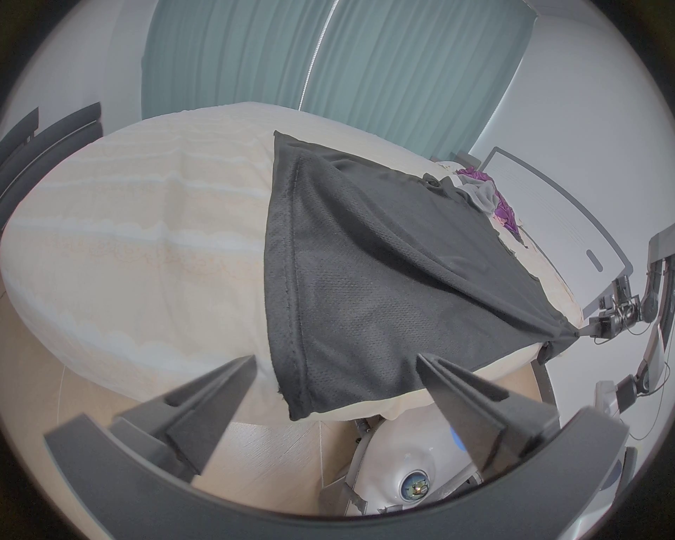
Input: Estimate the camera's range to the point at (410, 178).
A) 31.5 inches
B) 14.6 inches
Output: B)
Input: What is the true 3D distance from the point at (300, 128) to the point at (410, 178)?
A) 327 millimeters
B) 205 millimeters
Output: A)
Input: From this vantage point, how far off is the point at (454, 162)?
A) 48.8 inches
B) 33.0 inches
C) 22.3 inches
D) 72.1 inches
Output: A)
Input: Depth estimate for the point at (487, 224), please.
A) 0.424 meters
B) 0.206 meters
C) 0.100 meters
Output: A)
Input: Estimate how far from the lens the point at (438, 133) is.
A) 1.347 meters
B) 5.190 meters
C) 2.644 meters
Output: A)
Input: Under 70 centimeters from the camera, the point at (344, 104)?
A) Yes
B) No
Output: B)
